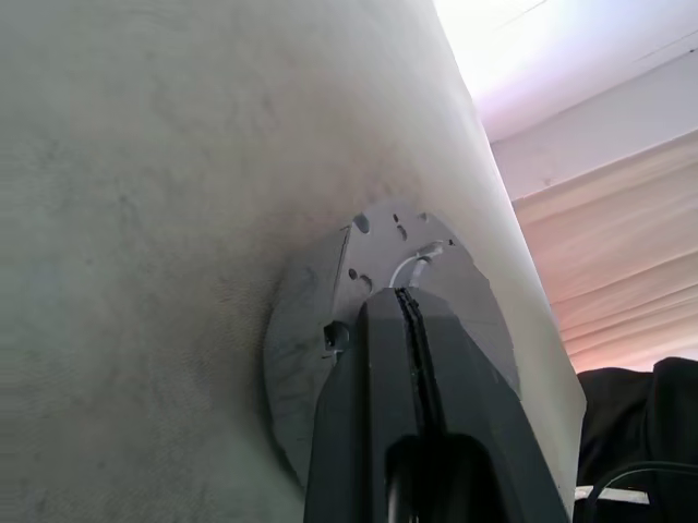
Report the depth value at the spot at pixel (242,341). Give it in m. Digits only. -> 0.10
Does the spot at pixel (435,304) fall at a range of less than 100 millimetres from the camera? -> yes
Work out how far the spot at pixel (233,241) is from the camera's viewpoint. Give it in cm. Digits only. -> 11
